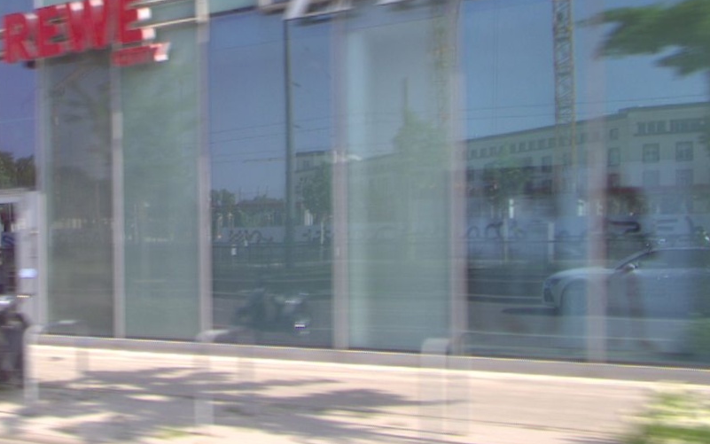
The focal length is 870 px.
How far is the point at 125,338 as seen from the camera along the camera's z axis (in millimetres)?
12428

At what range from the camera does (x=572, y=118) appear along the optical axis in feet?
34.7

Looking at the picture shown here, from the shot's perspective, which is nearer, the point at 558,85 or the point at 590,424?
the point at 590,424

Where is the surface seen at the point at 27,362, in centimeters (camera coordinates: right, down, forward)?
(-375, 154, 947)

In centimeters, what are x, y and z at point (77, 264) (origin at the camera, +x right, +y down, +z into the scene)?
(-432, 63, 1310)

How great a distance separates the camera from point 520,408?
8.73 metres

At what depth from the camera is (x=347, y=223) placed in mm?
11602

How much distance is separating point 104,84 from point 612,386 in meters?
8.07

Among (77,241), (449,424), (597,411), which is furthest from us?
(77,241)

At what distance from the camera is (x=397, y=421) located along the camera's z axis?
26.8 feet

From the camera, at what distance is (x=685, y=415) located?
273 inches

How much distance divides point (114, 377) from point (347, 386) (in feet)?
9.38

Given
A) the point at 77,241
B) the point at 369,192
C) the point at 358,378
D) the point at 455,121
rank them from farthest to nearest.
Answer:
the point at 77,241 > the point at 369,192 > the point at 455,121 > the point at 358,378

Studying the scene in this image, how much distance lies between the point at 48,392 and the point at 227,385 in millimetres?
2044

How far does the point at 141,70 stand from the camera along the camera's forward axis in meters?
12.5

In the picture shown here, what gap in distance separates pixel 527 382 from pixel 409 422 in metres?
2.38

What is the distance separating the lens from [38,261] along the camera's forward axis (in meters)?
13.1

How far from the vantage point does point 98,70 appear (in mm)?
12893

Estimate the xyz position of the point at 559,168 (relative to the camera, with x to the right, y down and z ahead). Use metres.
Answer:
(2.28, -0.58, 10.76)

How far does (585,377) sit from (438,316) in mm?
2368

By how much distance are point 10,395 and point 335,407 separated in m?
3.67

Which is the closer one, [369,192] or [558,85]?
[558,85]

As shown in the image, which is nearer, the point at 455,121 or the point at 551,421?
the point at 551,421
